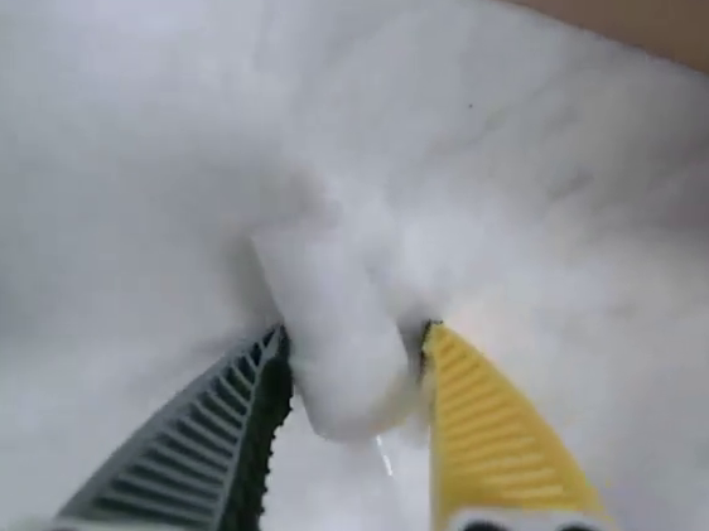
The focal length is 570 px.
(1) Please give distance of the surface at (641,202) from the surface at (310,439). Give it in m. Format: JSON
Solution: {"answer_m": 0.088}
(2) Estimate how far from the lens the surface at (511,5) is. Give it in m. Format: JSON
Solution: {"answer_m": 0.107}
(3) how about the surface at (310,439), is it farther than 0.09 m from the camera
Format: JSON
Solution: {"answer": true}
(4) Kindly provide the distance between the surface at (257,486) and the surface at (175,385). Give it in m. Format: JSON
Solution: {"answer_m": 0.041}
